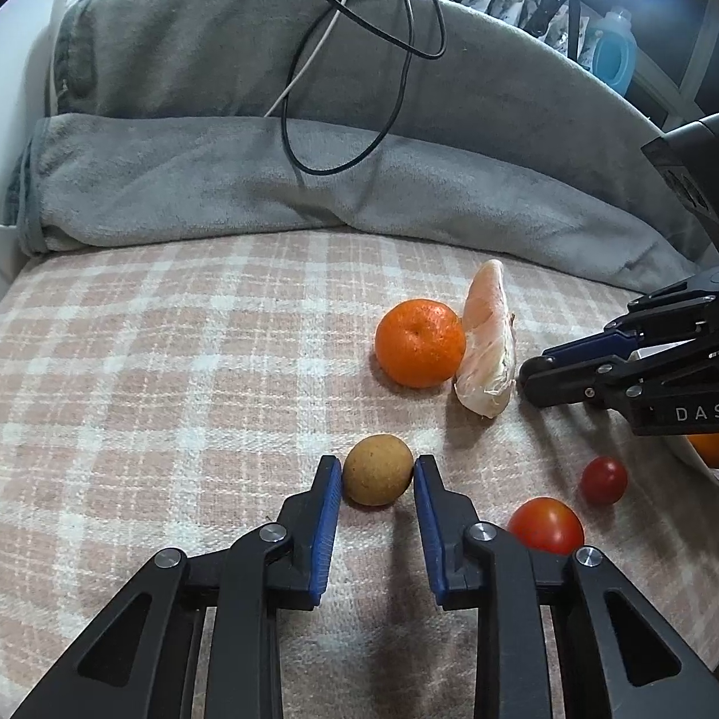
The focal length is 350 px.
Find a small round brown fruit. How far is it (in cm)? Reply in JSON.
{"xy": [378, 479], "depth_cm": 11.6}
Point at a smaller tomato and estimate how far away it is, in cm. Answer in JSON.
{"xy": [604, 480], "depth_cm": 13.5}
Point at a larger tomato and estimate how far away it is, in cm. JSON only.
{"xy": [547, 525], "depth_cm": 10.6}
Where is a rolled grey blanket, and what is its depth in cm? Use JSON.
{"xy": [270, 178], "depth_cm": 19.5}
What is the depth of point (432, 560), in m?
0.076
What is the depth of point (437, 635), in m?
0.095
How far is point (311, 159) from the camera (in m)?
0.199
